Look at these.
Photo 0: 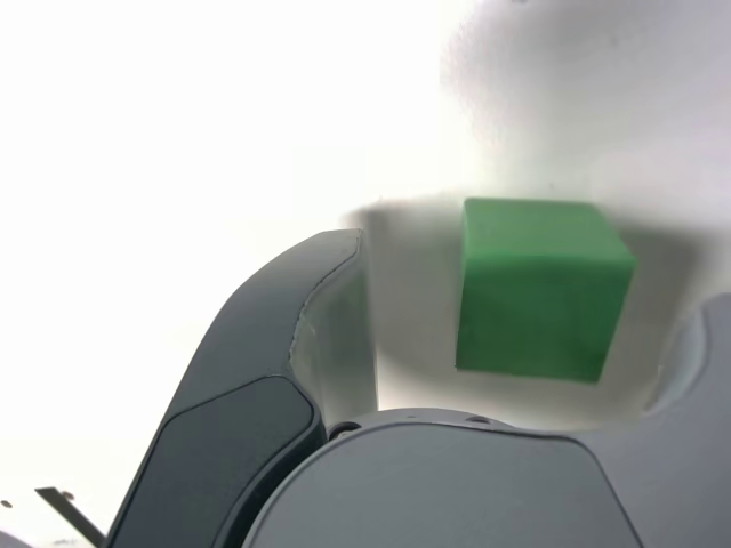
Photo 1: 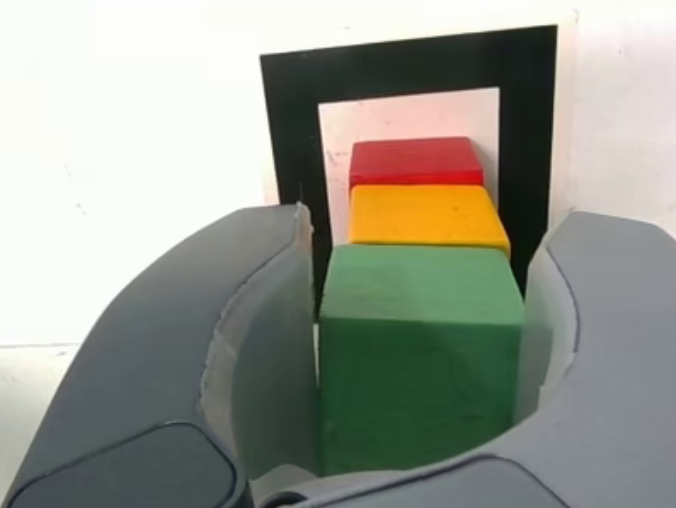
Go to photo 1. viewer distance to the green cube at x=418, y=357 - 12.6 cm
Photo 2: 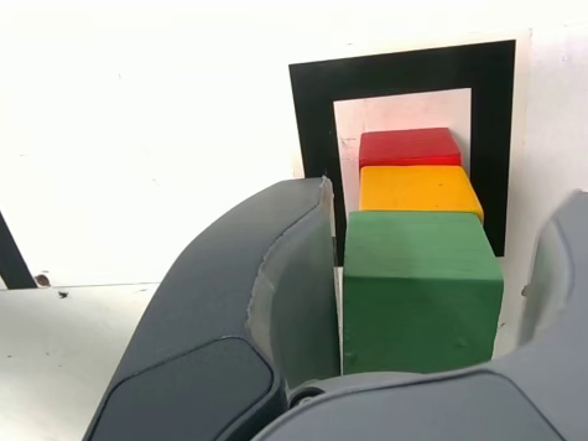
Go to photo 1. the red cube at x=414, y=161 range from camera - 21.2 cm
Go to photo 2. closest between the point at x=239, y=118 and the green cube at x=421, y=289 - the green cube at x=421, y=289
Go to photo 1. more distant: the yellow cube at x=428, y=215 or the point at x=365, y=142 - the point at x=365, y=142
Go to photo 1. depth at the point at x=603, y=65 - 22.2 cm
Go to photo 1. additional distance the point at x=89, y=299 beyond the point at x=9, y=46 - 4.2 cm
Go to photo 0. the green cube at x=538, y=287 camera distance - 11.1 cm
